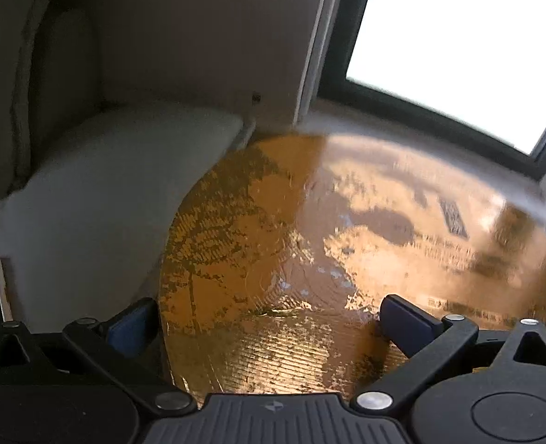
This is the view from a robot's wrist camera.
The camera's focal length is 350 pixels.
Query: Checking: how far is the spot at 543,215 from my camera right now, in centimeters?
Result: Close to 49.2 cm.
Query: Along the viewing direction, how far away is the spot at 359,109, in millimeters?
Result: Estimated at 550 mm.
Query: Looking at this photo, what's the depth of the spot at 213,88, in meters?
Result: Close to 0.479 m.
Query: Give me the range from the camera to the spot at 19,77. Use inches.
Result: The camera is 12.3 in from the spot at 19,77.
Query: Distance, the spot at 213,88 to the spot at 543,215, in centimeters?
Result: About 61.6 cm, straight-line.
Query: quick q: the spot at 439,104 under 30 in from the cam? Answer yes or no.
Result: Yes
